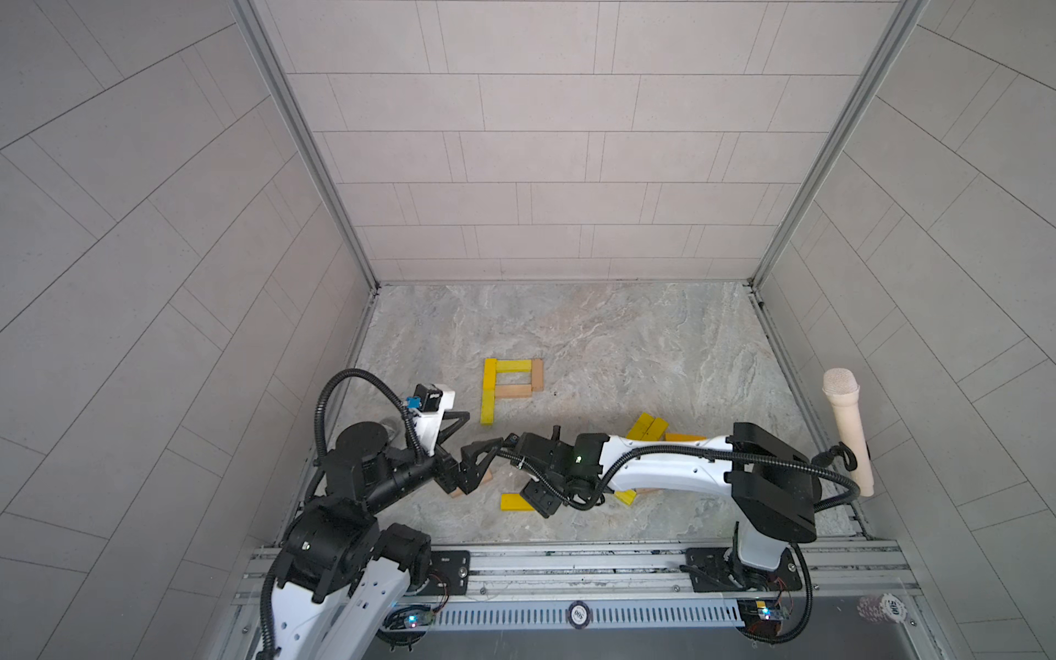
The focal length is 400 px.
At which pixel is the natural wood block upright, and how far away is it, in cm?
(506, 390), 98.6 cm
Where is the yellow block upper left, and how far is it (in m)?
(489, 364), 1.025 m
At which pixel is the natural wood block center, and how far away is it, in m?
(538, 363), 1.030 m
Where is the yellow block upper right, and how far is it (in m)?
(501, 365), 1.041 m
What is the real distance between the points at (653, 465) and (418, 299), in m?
0.881
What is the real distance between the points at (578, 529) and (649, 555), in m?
0.141
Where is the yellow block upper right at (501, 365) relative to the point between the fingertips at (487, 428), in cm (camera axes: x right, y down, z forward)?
-2.4, -4.8, 40.6
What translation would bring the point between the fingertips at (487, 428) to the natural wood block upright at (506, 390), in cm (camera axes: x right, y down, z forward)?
-0.6, 0.5, 35.2
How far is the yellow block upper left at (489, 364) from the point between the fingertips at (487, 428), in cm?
39.8
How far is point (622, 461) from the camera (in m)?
0.542
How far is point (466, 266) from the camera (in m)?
1.210
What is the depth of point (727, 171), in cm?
99.0
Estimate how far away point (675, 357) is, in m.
1.063
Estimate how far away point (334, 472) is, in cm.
44.8
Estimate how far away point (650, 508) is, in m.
0.829
